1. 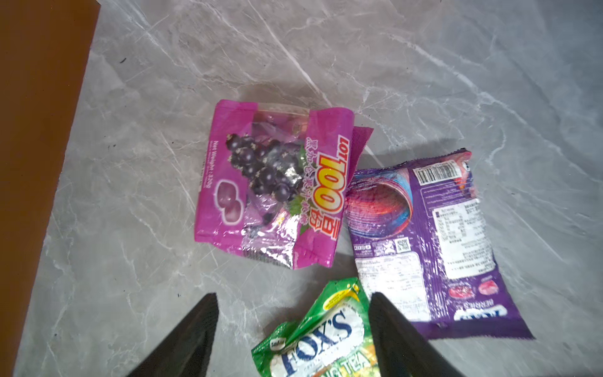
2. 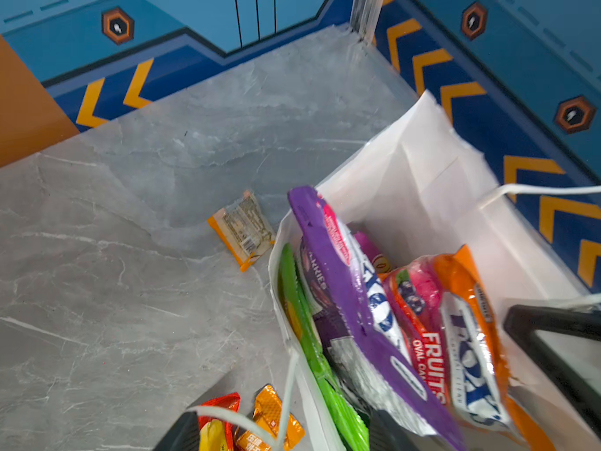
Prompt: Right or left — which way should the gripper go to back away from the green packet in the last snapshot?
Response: left

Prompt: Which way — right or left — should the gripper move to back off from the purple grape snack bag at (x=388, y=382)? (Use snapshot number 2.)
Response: left

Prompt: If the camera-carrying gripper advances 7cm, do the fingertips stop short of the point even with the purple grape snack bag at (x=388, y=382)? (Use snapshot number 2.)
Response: no

